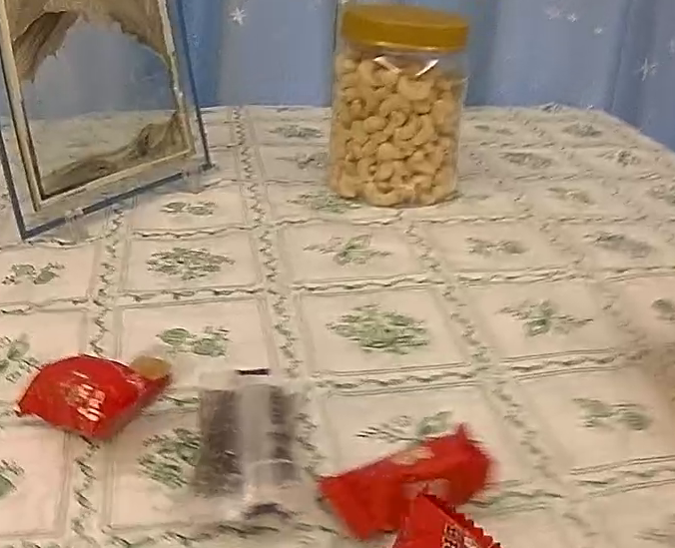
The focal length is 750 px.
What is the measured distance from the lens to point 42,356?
0.368 m

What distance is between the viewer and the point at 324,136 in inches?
27.03

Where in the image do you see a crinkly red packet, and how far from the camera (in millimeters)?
(88, 393), 302 millimeters

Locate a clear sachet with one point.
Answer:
(248, 436)

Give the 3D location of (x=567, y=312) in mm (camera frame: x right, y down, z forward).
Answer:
(135, 21, 425)

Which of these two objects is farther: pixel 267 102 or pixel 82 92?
pixel 267 102

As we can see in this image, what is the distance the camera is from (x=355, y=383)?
14.17 inches

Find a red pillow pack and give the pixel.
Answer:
(407, 477)

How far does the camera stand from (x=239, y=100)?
77.7cm

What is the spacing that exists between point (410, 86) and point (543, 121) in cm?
31.3

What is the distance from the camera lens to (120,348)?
376 mm

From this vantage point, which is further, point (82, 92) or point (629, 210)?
point (629, 210)

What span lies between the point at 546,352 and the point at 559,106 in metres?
0.527

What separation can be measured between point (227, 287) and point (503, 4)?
56.0 centimetres

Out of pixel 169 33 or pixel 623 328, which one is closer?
pixel 623 328

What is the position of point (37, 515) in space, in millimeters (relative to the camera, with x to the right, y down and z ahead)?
(-125, 93, 276)

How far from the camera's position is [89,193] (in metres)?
0.494

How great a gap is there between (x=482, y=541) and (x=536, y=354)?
0.254m

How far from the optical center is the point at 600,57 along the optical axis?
32.79 inches

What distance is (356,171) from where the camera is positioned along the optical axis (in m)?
0.544
